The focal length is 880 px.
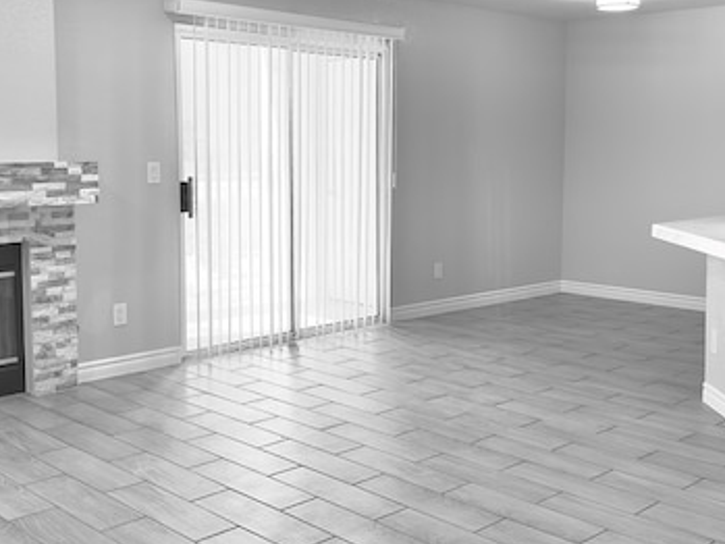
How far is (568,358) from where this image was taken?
5.75 metres

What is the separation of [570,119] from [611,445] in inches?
187

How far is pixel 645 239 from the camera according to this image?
773 cm

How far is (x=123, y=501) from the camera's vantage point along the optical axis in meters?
3.47

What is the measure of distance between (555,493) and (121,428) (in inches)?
82.5

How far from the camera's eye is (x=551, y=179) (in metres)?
8.19

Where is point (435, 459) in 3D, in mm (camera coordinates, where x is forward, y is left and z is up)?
(3912, -321, -821)

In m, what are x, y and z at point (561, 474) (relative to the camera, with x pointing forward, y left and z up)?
(3.74, -0.84, -0.85)

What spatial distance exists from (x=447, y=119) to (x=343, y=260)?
5.30 ft

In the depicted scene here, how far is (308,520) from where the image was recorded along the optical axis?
330 cm

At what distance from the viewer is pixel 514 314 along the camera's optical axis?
726cm

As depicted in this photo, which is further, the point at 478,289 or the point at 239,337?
the point at 478,289

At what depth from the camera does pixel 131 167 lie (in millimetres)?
5243

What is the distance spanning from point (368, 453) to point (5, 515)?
1.50 metres

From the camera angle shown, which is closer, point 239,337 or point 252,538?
point 252,538

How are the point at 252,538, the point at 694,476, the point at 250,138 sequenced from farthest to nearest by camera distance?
the point at 250,138
the point at 694,476
the point at 252,538

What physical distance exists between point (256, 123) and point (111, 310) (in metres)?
1.52

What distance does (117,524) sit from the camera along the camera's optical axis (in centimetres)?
327

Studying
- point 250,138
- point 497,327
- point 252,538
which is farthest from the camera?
point 497,327

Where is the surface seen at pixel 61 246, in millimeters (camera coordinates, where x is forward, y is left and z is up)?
(4918, 1669, 148)

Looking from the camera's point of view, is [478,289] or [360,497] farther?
[478,289]

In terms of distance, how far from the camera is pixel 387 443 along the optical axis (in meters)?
4.12

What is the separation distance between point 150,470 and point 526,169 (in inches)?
200
